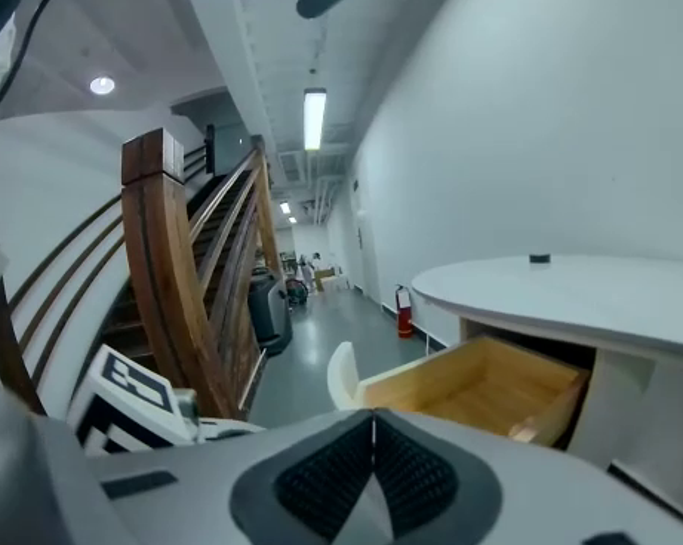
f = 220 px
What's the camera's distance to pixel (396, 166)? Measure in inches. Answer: 70.8 in.
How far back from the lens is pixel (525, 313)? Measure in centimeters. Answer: 16.3 cm.
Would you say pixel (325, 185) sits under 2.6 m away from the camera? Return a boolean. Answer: False
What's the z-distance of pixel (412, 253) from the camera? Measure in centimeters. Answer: 175.6 cm.
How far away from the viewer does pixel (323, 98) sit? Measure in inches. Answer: 71.4 in.
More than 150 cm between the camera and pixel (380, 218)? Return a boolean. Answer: True
